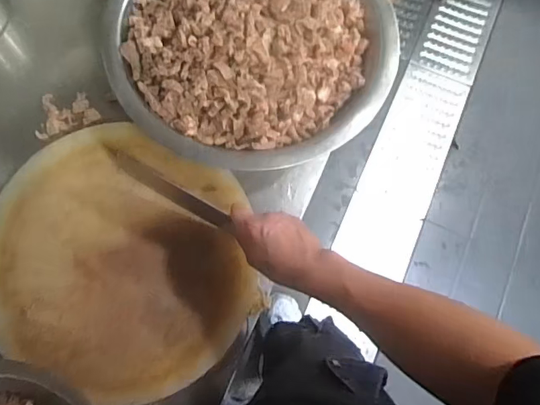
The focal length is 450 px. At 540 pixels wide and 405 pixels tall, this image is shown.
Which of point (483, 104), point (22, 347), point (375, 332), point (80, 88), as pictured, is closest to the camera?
point (375, 332)

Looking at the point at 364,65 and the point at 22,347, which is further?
the point at 364,65

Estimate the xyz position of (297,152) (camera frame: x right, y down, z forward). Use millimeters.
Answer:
(35, -75, 664)

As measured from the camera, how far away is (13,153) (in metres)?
0.746

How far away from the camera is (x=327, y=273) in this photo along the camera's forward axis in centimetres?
51.5

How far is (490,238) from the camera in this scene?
155.7 centimetres

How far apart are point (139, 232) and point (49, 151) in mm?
189

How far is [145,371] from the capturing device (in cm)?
60.0

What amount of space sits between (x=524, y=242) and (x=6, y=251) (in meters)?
1.507

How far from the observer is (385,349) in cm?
47.5

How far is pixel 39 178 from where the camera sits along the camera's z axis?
2.088 ft

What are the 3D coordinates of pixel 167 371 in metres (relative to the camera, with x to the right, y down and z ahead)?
(-0.143, 0.229, 0.602)

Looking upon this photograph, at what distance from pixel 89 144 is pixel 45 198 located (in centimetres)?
10.6

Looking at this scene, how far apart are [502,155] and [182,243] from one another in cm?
135.9

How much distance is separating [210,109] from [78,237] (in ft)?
0.909

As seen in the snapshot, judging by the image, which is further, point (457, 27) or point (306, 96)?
point (457, 27)

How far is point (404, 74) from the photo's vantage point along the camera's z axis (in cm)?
169.1

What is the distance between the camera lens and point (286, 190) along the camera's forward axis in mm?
738

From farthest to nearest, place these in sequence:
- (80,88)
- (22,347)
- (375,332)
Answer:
1. (80,88)
2. (22,347)
3. (375,332)

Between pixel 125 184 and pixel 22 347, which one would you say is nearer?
pixel 22 347

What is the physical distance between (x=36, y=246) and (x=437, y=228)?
1277mm

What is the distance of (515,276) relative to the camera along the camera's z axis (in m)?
1.522

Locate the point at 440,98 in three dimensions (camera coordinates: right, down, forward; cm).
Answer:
(58.1, -37.0, 166.5)
